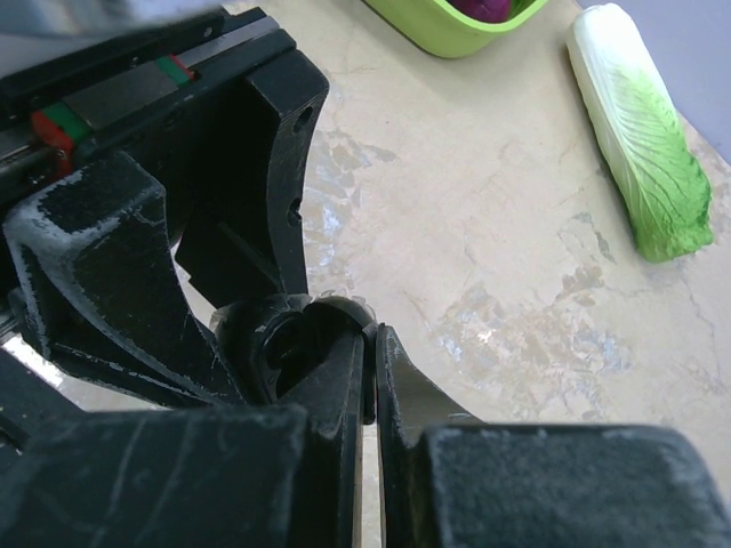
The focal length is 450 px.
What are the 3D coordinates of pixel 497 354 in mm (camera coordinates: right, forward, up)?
(119, 436, -71)

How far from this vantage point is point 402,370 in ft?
0.333

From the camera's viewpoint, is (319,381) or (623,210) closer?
(319,381)

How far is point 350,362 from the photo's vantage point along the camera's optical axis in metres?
0.106

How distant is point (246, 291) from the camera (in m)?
0.149

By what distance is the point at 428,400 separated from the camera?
0.275ft

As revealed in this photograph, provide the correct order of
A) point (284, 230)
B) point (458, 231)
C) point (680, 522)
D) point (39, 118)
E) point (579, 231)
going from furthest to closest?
point (579, 231) > point (458, 231) > point (284, 230) > point (39, 118) > point (680, 522)

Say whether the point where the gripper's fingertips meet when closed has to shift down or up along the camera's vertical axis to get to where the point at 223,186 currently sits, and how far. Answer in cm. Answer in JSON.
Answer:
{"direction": "up", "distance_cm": 4.4}

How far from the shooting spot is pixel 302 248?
14.6cm

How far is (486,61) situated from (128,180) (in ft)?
1.688

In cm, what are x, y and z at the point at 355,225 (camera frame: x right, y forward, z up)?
(-1.7, 41.5, 5.1)

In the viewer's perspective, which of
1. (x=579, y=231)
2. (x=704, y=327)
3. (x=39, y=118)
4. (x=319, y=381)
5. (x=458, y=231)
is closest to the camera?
(x=39, y=118)

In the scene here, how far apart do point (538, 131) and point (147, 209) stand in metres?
0.510

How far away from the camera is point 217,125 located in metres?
0.108

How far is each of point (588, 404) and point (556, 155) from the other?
0.276 meters

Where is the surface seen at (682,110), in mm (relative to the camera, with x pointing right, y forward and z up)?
(414, 596, 230)

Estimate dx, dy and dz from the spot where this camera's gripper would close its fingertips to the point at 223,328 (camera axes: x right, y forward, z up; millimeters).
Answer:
(-44, -14, 4)

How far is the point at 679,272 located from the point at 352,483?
60.9 centimetres

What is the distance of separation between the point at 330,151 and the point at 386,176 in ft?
0.191

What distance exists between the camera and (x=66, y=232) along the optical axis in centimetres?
6.9

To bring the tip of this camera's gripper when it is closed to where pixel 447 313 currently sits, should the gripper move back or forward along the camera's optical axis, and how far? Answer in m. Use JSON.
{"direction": "forward", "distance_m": 0.278}

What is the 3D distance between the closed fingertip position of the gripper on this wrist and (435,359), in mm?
277

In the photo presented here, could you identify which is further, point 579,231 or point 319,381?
point 579,231

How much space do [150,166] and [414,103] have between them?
0.407m

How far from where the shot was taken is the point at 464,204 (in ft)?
1.502

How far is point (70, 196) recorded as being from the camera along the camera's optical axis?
71mm

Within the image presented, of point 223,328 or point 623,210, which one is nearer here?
point 223,328
